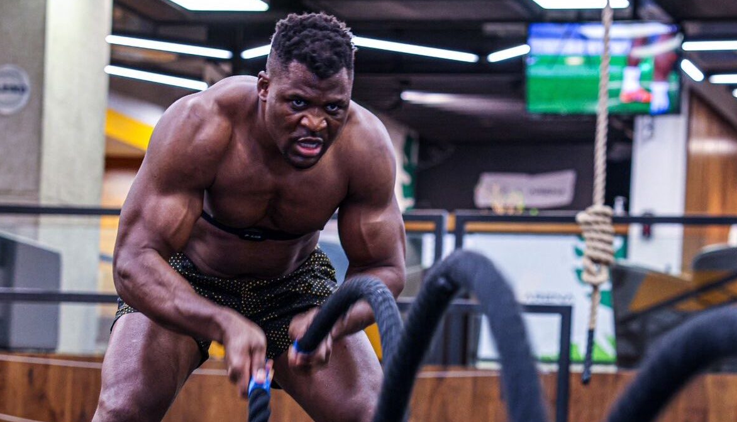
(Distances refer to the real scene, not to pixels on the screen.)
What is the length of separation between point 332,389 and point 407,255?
289 cm

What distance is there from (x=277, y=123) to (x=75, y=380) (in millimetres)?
3363

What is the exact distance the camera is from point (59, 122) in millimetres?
6594

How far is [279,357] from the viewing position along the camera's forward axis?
2.61 metres

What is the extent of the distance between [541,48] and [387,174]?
7249 millimetres

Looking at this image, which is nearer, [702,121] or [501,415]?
[501,415]

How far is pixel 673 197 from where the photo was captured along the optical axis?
10.9 meters

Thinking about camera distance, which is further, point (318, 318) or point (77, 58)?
point (77, 58)

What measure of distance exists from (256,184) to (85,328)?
10.9ft

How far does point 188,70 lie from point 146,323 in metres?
9.80

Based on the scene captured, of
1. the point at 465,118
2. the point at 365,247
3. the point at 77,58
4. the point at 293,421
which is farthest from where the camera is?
the point at 465,118

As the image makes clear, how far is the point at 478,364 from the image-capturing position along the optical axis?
520 cm

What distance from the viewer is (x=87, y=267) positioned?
18.4 ft

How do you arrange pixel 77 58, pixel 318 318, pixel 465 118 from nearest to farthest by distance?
1. pixel 318 318
2. pixel 77 58
3. pixel 465 118

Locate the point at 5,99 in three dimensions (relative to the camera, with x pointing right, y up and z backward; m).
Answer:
(-2.22, 0.68, -6.51)

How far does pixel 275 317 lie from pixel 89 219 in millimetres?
3193

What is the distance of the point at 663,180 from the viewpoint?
1093 cm

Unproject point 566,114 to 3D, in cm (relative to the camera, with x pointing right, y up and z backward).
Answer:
(195, 95, -1041)

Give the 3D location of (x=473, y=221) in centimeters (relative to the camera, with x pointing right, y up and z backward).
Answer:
(51, -5, -508)

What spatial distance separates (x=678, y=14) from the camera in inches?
347

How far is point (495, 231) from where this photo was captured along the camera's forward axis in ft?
22.6

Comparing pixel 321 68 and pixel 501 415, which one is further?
pixel 501 415

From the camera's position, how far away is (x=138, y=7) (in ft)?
32.7
